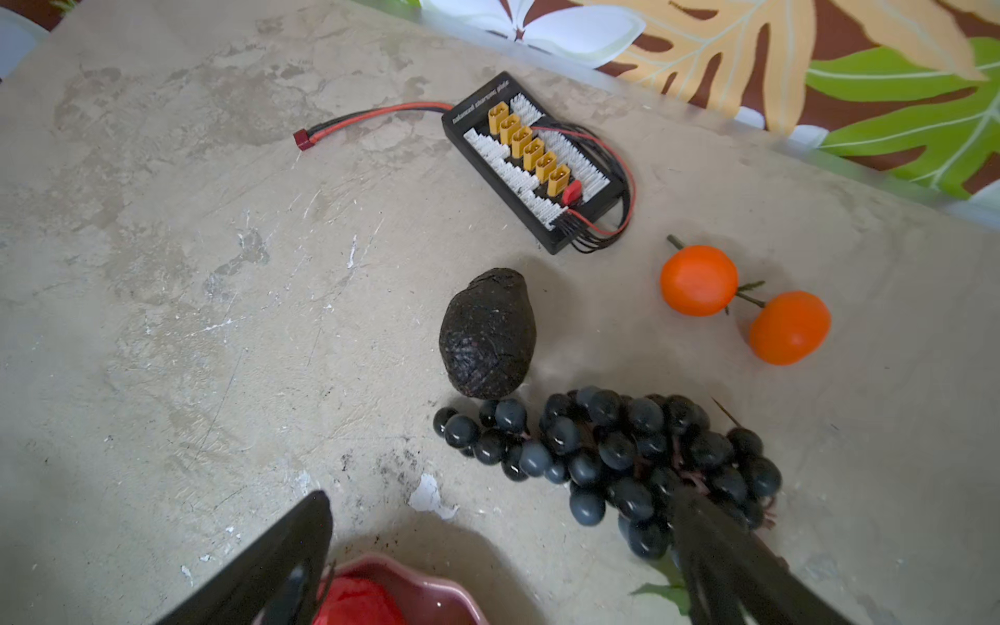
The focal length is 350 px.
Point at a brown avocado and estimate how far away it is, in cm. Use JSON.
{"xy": [486, 332], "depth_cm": 19.1}
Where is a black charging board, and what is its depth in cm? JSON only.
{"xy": [533, 162], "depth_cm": 26.2}
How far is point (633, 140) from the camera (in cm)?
28.2
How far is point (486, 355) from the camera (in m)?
0.188
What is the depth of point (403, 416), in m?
0.235
